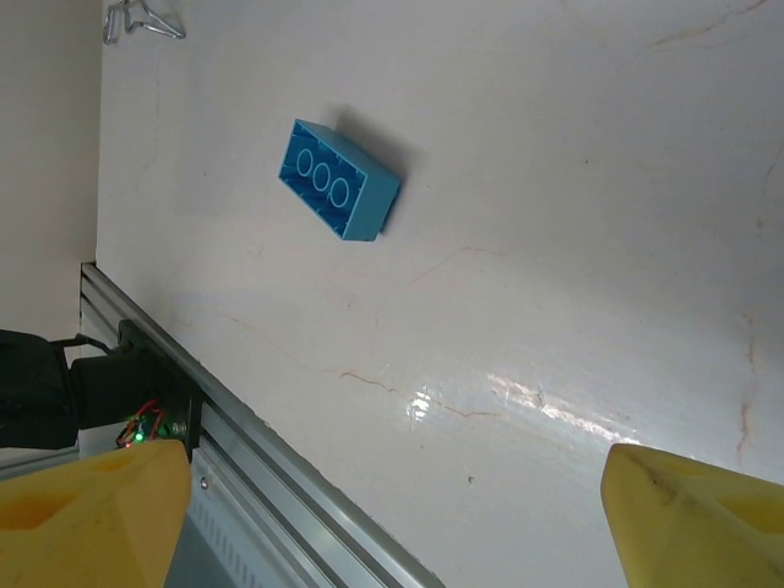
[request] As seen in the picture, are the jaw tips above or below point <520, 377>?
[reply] Below.
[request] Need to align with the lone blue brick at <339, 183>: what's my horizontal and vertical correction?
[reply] 2.5 centimetres left, 2.0 centimetres up.
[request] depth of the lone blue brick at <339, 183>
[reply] About 21.6 centimetres.
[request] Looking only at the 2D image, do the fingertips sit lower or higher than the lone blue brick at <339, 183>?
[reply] Lower.
